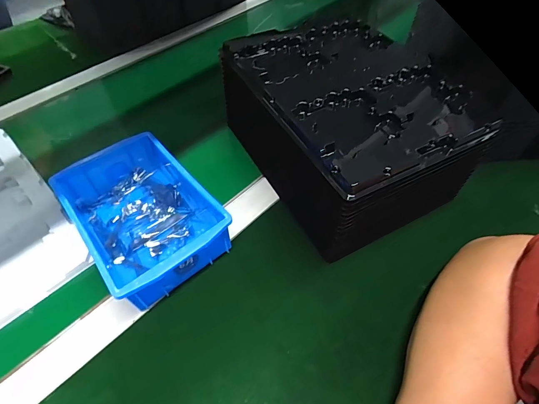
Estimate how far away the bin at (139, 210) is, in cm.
38.2
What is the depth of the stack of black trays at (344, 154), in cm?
42.3
